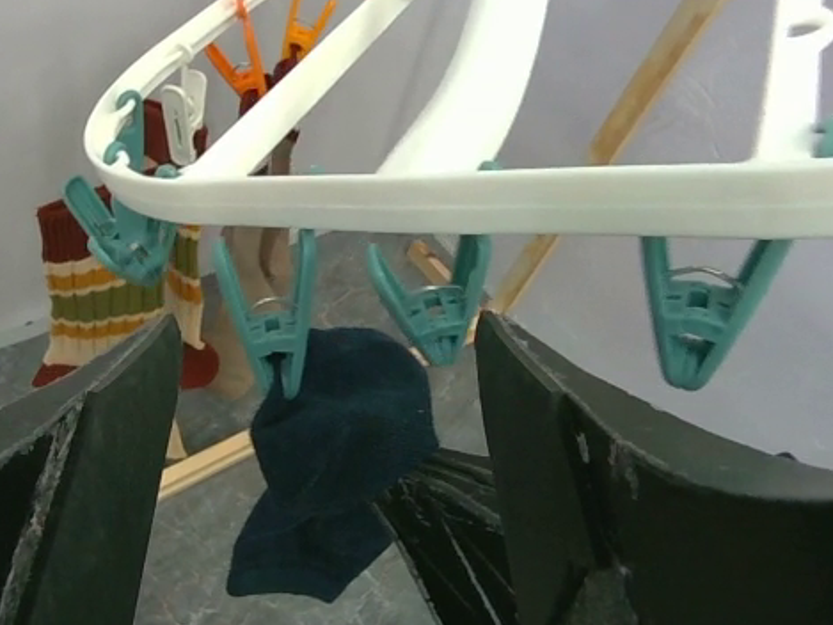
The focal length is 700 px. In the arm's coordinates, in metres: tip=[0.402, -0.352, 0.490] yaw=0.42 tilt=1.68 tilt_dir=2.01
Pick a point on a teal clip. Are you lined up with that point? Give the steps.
Teal clip: at (702, 318)
Where the gripper would land if lowered straight down: (235, 592)
Error right in the image ≈ 0.090 m
Error up in the image ≈ 0.013 m
Image right, in the arm's axes = (cos(yaw), sin(yaw)) = (cos(0.42), sin(0.42)) = (0.913, 0.408)
Image up, in the arm's axes = (-sin(yaw), cos(yaw)) = (-0.408, 0.913)
Move = error right × image right + error up × image up = 0.090 × (0.913, 0.408) + 0.013 × (-0.408, 0.913) = (0.077, 0.049) m
New position = tip + move = (0.402, -0.352) + (0.077, 0.049) = (0.479, -0.303) m
Length of the move = √(0.077² + 0.049²) = 0.091 m
Lined up (within 0.02 m)? 0.091 ≥ 0.02, so no
